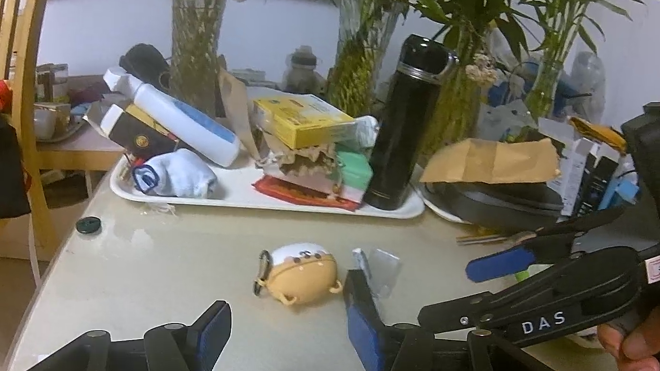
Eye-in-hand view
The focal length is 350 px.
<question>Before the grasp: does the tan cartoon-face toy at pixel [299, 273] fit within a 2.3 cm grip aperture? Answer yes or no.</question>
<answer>no</answer>
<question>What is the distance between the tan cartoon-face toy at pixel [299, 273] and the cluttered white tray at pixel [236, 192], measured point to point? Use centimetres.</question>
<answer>18.8 cm</answer>
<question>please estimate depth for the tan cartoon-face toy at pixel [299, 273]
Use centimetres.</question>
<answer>30.1 cm</answer>
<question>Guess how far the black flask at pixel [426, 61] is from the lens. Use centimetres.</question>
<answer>36.4 cm</answer>
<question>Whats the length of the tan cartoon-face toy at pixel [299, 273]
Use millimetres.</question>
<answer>77 mm</answer>
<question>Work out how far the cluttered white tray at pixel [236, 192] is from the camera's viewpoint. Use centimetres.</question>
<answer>45.0 cm</answer>
